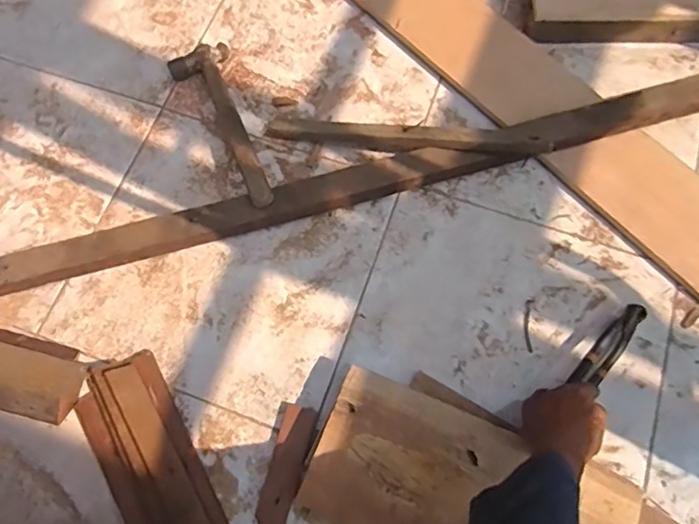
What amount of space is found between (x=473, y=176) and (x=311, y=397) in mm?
409

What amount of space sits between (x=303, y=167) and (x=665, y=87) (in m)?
0.54

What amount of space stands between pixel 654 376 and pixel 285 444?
1.593 ft

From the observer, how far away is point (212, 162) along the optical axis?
0.83 meters

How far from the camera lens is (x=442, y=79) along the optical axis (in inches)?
35.71

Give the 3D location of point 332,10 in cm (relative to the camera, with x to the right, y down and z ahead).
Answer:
(-3.2, -42.5, 94.8)

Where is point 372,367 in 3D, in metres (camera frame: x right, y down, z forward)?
(0.030, 0.139, 0.720)

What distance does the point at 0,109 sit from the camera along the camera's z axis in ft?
2.76

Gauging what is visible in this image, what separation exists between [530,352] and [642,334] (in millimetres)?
153

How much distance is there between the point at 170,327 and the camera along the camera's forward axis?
0.73 metres

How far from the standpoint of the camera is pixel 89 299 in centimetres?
73.9

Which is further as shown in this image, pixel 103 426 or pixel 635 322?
pixel 635 322

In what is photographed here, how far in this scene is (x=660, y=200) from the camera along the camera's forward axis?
0.82 metres

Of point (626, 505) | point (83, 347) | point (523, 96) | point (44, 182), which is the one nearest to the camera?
point (626, 505)

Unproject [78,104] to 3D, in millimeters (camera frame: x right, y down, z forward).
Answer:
(-437, -254, 858)

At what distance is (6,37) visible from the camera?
90.6 centimetres

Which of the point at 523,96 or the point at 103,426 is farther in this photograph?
the point at 523,96

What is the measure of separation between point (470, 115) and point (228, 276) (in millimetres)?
453

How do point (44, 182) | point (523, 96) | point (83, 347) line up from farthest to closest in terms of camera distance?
point (523, 96)
point (44, 182)
point (83, 347)

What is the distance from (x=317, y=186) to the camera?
0.76 meters

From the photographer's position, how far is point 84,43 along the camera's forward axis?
0.90 m

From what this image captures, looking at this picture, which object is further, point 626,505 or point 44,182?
point 44,182

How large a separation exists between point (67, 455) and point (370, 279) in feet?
1.50
